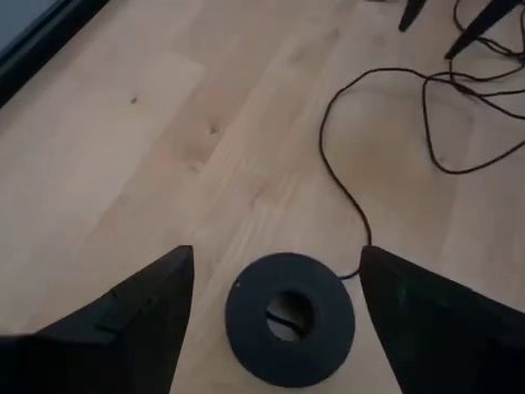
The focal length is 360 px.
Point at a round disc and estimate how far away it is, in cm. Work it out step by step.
Position in the image: (252, 339)
Edge pixels: (225, 320), (354, 320)
Apparent size = 354 − 225 = 129 px
True size ≈ 6.8 cm
Depth = focal length × true size ÷ apparent size = 360 × 6.8 ÷ 129 = 19.0 cm
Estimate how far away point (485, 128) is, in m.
0.283
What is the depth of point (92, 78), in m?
0.296
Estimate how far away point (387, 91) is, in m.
0.297
